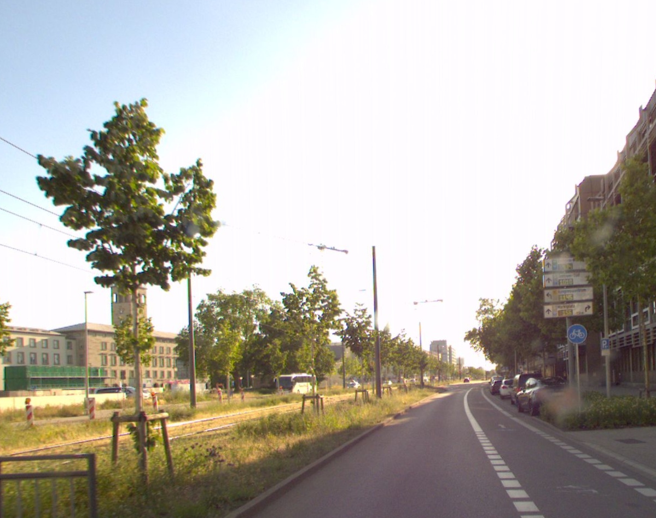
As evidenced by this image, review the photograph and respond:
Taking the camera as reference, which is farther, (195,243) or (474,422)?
(474,422)

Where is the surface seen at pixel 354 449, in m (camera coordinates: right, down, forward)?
(0.59, 4.01, 11.04)

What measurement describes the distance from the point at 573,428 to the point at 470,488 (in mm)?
9606

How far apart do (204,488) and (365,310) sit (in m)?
21.5

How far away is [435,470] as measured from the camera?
26.1 feet

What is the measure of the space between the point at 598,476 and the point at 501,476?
1.43 m

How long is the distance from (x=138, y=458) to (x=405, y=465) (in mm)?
4086

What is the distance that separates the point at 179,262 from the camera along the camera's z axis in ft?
27.5

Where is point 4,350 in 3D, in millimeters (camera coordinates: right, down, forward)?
(-10620, 3263, 20213)

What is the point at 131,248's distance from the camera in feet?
25.2

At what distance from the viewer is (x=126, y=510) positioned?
5.98m

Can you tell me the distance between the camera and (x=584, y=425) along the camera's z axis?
46.4ft

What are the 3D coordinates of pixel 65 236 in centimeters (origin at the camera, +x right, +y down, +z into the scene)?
(-326, -19, 790)

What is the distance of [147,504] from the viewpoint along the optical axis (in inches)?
241

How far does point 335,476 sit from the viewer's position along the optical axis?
784 cm

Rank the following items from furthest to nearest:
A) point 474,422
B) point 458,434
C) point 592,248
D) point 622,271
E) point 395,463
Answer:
point 474,422
point 592,248
point 622,271
point 458,434
point 395,463

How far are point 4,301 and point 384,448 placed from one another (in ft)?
49.2

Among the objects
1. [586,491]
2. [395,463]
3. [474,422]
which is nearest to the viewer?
[586,491]

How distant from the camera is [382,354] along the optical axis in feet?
122

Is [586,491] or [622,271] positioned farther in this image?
[622,271]

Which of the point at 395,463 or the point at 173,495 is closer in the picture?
the point at 173,495

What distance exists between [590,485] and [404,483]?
102 inches

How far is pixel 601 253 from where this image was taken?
16.8 metres
